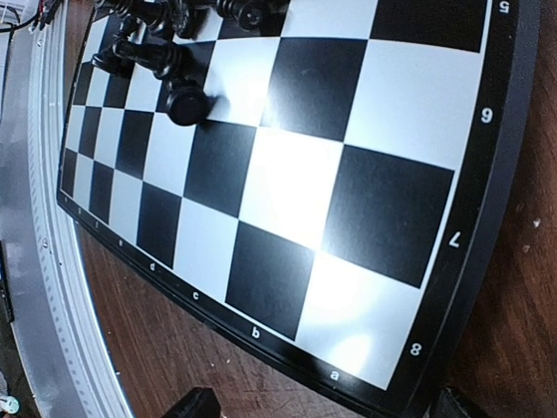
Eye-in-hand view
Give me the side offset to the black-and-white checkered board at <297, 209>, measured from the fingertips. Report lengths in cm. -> Left 0.8 cm
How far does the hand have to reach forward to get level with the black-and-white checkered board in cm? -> 3.4 cm
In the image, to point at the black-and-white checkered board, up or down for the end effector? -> Up
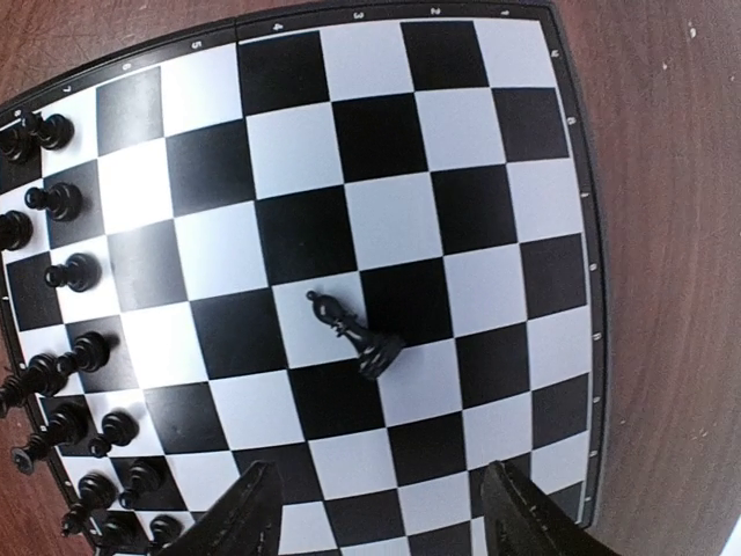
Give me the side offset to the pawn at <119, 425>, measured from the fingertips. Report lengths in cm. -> Left 10.8 cm
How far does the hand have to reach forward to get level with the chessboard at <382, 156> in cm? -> 8.1 cm
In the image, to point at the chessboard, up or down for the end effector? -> Up
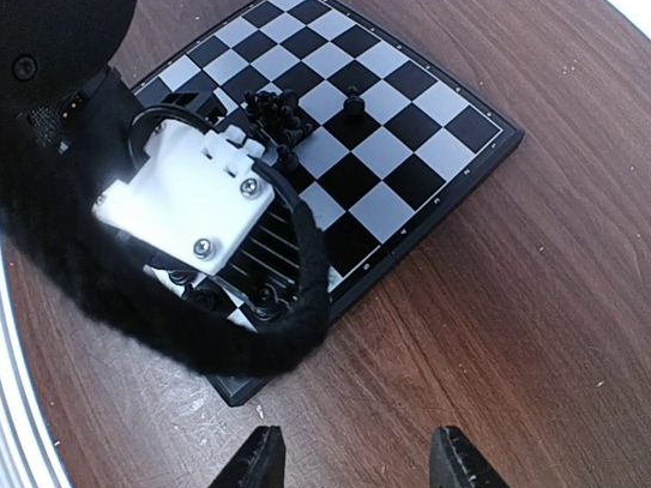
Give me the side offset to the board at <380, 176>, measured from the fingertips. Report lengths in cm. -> Right 1.8 cm
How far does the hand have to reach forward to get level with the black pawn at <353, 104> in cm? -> 23.6 cm
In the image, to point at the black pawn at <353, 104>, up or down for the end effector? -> Up
